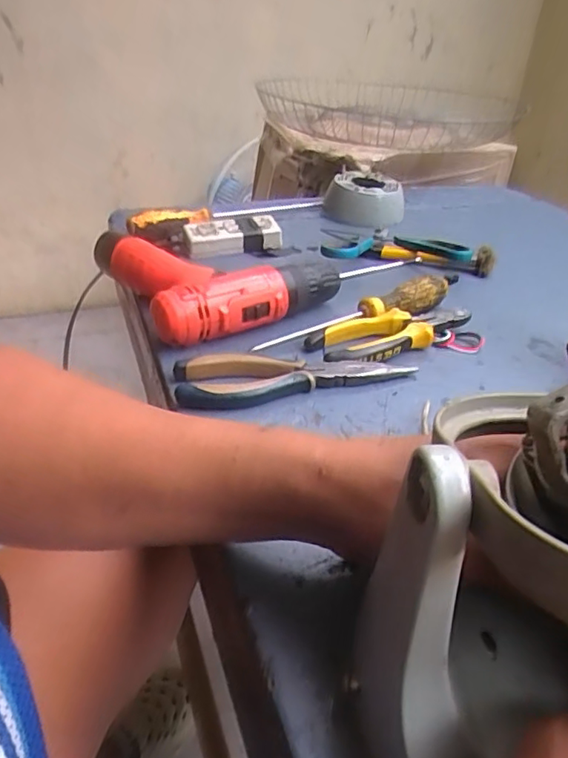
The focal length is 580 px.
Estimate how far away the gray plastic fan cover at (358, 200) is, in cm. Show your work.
Opposite edges: (323, 200), (404, 200)
Real size across the view ~ 11.4 cm
Apparent size = 404 - 323 = 81 px
Depth = focal length * real size / apparent size = 580 * 11.4 / 81 = 81.6 cm
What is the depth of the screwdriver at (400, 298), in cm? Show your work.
Opposite edges: (258, 351), (448, 276)
Real size across the view ~ 18.8 cm
Apparent size = sqrt((448 - 258)**2 + (351 - 276)**2) = 204 px
Depth = focal length * real size / apparent size = 580 * 18.8 / 204 = 53.5 cm
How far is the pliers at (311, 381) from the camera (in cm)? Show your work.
Opposite edges: (182, 409), (410, 367)
Real size across the view ~ 18.1 cm
Apparent size = sqrt((410 - 182)**2 + (409 - 367)**2) = 232 px
Depth = focal length * real size / apparent size = 580 * 18.1 / 232 = 45.2 cm
